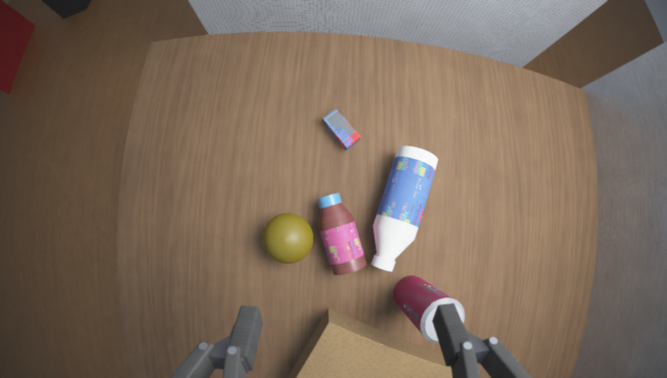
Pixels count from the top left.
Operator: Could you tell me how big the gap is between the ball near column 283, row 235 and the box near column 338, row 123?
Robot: 11.4 centimetres
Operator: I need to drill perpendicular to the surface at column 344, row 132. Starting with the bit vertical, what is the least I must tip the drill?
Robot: 0 deg
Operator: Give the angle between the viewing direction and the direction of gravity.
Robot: 6 deg
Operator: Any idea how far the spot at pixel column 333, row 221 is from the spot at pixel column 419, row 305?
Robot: 14.6 centimetres
